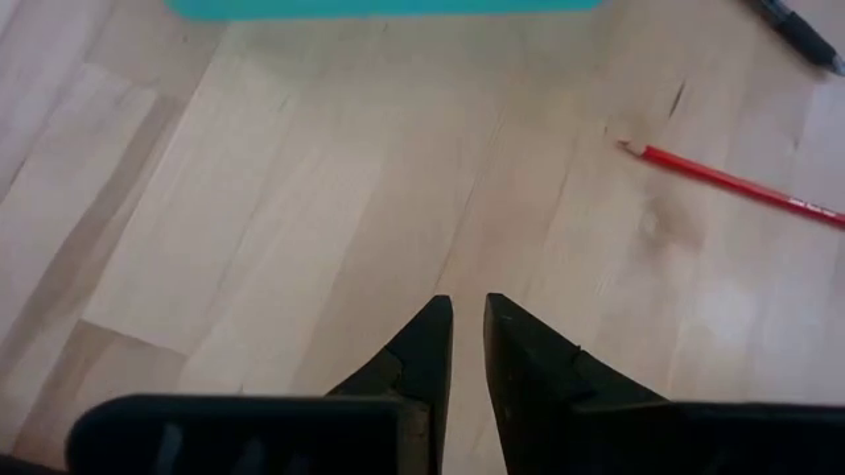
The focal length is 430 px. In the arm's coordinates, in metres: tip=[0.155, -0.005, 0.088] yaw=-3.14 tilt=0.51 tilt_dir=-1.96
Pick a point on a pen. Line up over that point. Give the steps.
Pen: pixel (802, 37)
Spot straight below the gripper: (402, 305)
Error right in the picture: about 0.259 m
Error up in the picture: about 0.172 m
Picture right, in the arm's axes = (cos(yaw), sin(yaw)) = (cos(-3.14), sin(-3.14)) = (-1.000, -0.002)
Picture up, in the arm's axes = (-sin(yaw), cos(yaw)) = (0.002, -1.000)
Move = error right * picture right + error up * picture up = 0.259 * (-1.000, -0.002) + 0.172 * (0.002, -1.000) = (-0.259, -0.173) m
Goal = tip + move = (0.155, -0.005) + (-0.259, -0.173) = (-0.104, -0.178) m
Distance to move = sqrt((-0.259)^2 + (-0.173)^2) = 0.311 m
Lined up already (within 0.02 m)? 0.311 >= 0.02, so no
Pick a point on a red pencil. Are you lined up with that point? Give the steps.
Red pencil: pixel (664, 158)
Spot straight below the gripper: (402, 305)
Error right in the picture: about 0.154 m
Error up in the picture: about 0.085 m
Picture right, in the arm's axes = (cos(yaw), sin(yaw)) = (cos(-3.14), sin(-3.14)) = (-1.000, -0.002)
Picture up, in the arm's axes = (-sin(yaw), cos(yaw)) = (0.002, -1.000)
Move = error right * picture right + error up * picture up = 0.154 * (-1.000, -0.002) + 0.085 * (0.002, -1.000) = (-0.154, -0.085) m
Goal = tip + move = (0.155, -0.005) + (-0.154, -0.085) = (0.001, -0.090) m
Distance to move = sqrt((-0.154)^2 + (-0.085)^2) = 0.176 m
Lined up (within 0.02 m)? 0.176 >= 0.02, so no
